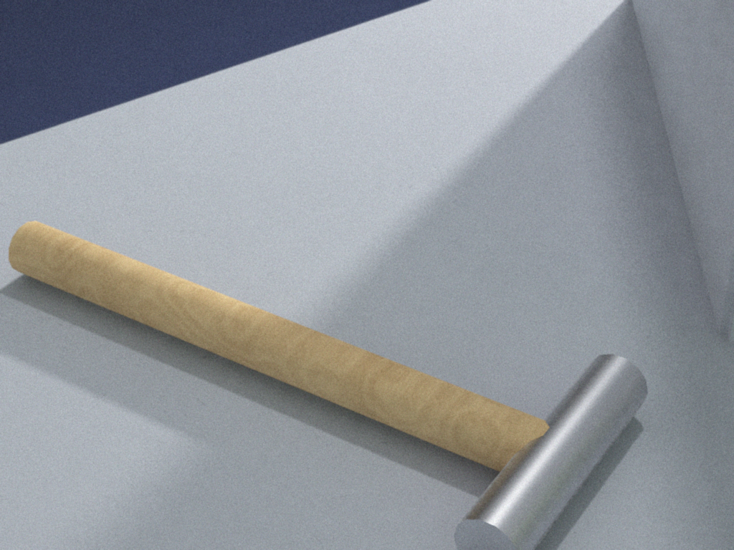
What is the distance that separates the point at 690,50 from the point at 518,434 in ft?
0.847

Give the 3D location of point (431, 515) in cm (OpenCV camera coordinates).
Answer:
(2.4, 9.1, 55.6)

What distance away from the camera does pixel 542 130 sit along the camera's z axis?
31.15 inches

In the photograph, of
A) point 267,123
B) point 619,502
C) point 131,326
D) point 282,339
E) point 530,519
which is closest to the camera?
point 530,519

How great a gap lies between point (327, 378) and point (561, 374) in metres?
0.103

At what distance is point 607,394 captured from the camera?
0.574 m

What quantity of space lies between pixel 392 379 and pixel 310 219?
160 millimetres

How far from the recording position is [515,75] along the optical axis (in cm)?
84.2

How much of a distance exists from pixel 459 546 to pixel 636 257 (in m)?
0.216

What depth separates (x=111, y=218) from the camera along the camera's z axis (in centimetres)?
72.4

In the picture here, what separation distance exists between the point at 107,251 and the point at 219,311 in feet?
0.233

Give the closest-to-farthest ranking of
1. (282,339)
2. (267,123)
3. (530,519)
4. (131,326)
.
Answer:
(530,519)
(282,339)
(131,326)
(267,123)

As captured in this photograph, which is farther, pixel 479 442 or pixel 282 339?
pixel 282 339

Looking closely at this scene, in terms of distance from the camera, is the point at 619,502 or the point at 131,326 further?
the point at 131,326

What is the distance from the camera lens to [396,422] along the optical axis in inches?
22.93

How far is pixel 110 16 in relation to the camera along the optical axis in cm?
300.8

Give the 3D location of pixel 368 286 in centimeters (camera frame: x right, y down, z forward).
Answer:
(0.1, 0.5, 67.6)

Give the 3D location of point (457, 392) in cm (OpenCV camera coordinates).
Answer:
(3.5, 4.6, 57.5)

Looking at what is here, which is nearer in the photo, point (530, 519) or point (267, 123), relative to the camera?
point (530, 519)

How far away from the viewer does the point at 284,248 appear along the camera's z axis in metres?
0.701

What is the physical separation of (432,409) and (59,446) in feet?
0.493

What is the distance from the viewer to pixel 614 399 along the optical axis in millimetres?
574

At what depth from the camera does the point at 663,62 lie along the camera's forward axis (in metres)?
0.802
